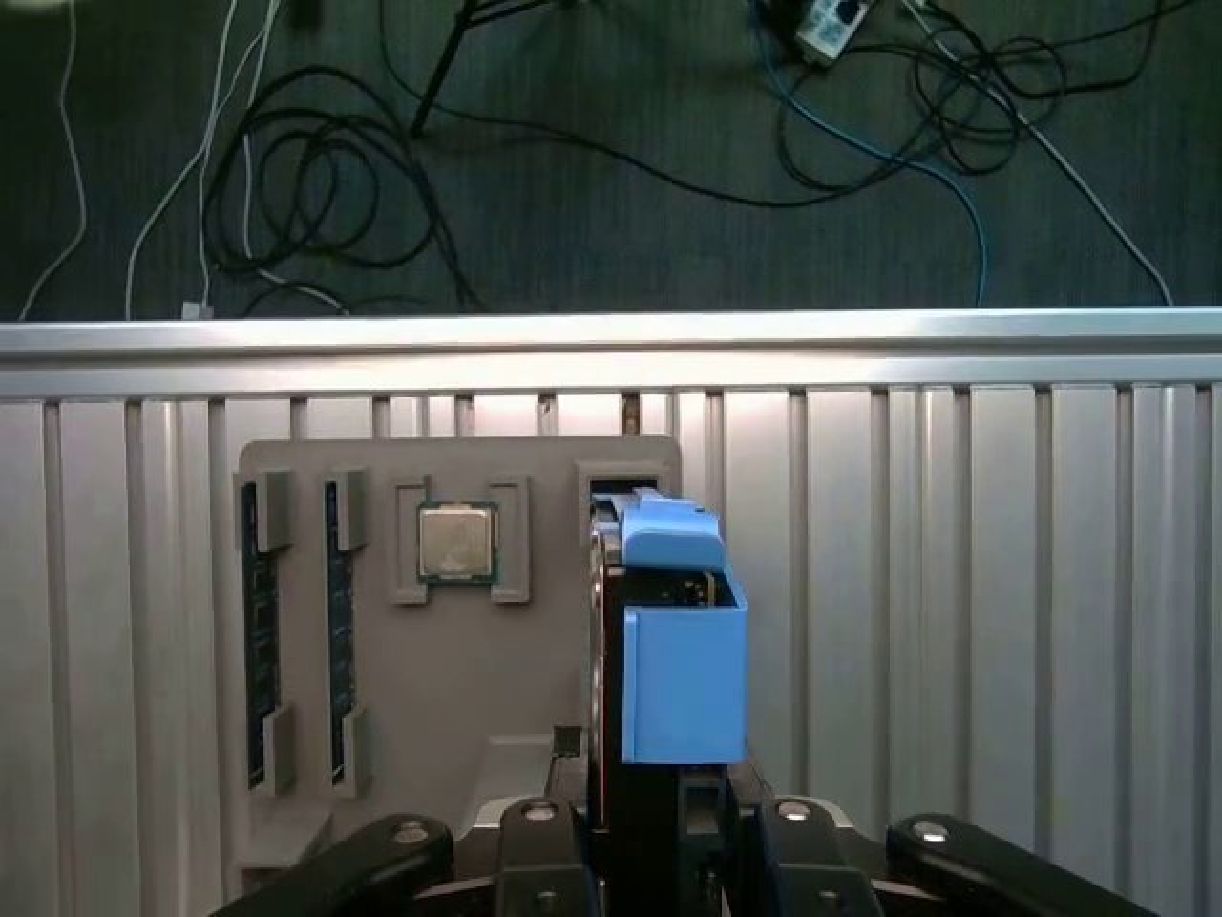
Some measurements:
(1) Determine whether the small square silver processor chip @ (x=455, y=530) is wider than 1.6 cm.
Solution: Yes.
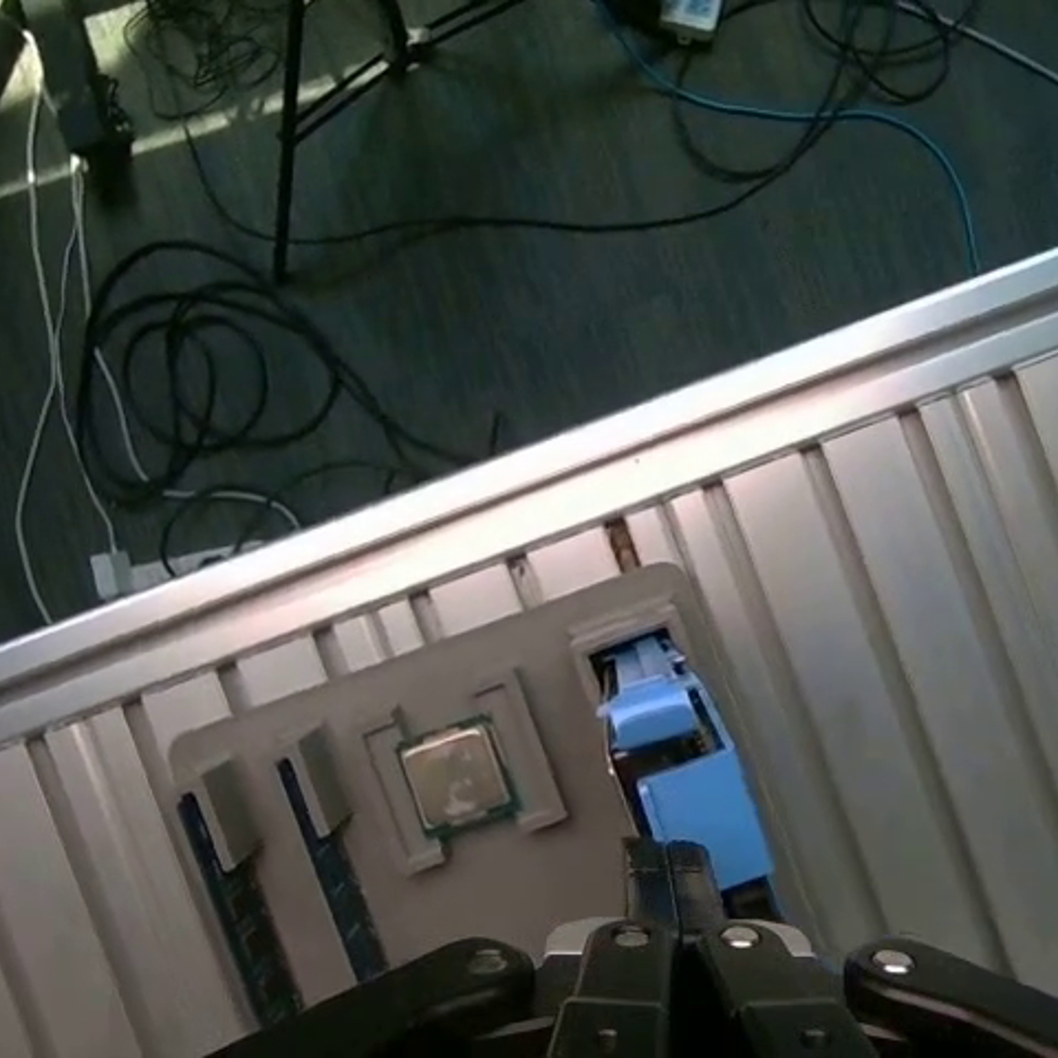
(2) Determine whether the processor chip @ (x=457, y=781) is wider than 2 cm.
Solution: Yes.
